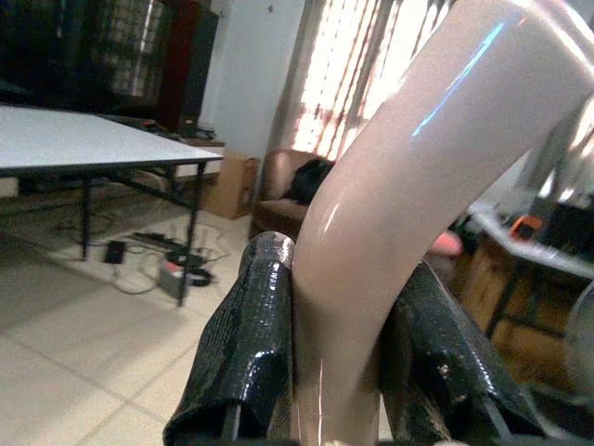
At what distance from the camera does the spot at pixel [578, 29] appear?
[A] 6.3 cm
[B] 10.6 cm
A
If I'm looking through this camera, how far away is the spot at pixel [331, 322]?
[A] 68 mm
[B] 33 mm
A
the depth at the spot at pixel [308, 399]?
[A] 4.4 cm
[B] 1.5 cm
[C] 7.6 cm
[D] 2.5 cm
C
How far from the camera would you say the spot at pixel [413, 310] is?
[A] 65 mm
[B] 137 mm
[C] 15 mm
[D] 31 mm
A
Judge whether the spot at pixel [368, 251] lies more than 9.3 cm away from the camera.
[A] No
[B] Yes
A
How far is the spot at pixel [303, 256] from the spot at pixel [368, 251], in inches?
0.5 in
